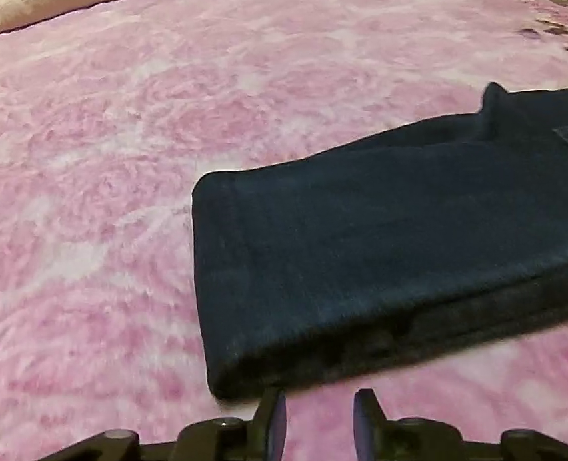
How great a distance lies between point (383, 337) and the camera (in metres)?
0.232

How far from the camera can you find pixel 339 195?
0.330 meters

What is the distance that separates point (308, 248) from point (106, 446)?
21.9cm

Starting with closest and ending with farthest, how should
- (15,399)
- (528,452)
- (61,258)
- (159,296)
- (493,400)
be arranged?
(528,452) < (493,400) < (15,399) < (159,296) < (61,258)

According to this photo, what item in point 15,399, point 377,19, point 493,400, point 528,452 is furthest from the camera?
point 377,19

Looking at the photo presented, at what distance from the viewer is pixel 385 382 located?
222 millimetres

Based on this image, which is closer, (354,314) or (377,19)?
(354,314)

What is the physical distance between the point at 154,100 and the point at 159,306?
1.033 feet

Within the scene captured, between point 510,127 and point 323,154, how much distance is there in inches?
6.21

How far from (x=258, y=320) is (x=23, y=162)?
1.164 feet

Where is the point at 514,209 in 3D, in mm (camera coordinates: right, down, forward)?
(150, -16, 302)

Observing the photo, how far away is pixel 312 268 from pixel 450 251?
0.081 meters

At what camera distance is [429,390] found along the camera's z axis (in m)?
0.215

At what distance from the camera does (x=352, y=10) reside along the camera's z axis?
28.47 inches

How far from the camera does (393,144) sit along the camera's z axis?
14.64 inches

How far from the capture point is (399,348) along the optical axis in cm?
23.2

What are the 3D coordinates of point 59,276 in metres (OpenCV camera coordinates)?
(-0.159, 0.029, 0.328)

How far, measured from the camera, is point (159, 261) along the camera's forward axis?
0.331m

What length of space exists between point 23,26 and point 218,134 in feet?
2.557

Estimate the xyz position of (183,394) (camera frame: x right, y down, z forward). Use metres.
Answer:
(-0.052, 0.081, 0.238)

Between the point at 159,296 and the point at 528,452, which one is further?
the point at 159,296

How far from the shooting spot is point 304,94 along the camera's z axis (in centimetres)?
50.9

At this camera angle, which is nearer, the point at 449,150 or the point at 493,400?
the point at 493,400
